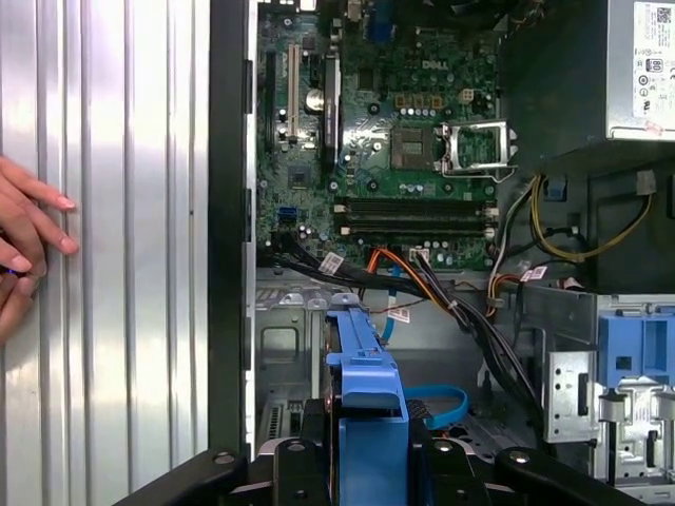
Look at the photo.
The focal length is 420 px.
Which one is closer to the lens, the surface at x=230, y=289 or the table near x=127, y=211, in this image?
the surface at x=230, y=289
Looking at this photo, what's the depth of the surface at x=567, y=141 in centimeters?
roughly 32.0 cm
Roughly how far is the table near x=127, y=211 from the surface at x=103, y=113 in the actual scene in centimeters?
roughly 9.7 cm
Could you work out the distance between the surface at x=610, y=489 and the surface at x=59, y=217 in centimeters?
roughly 45.4 cm
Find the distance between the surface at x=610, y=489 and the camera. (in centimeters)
roughly 9.5 cm
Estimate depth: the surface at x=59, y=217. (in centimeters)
roughly 39.6 cm
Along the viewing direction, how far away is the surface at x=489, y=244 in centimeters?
roughly 41.5 cm
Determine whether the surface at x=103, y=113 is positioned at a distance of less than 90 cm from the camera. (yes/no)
yes
